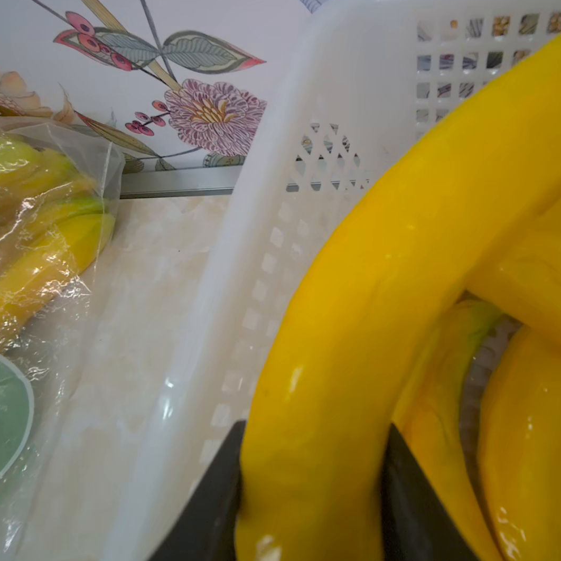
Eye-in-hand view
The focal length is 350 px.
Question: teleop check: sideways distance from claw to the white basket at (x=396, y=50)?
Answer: From here, 3.4 cm right.

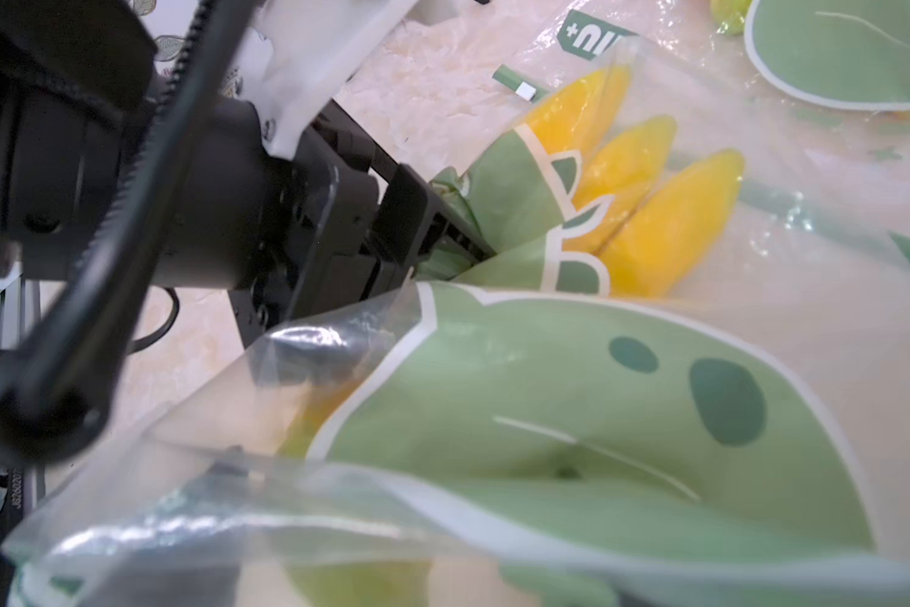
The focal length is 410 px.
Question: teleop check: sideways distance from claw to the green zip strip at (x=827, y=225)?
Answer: From here, 20.0 cm right.

